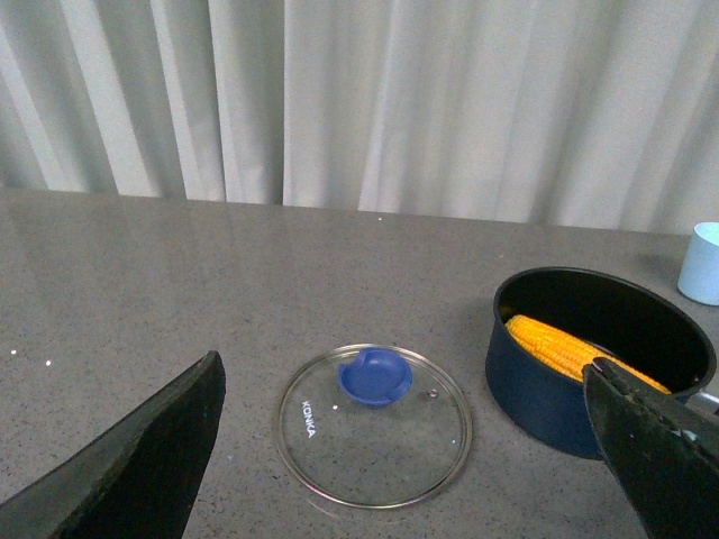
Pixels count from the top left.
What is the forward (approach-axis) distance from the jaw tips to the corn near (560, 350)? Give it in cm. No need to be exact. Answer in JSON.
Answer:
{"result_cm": 22}
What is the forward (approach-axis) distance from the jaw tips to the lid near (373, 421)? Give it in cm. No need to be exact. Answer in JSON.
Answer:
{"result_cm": 19}
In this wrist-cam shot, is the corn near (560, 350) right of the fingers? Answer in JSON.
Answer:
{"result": true}
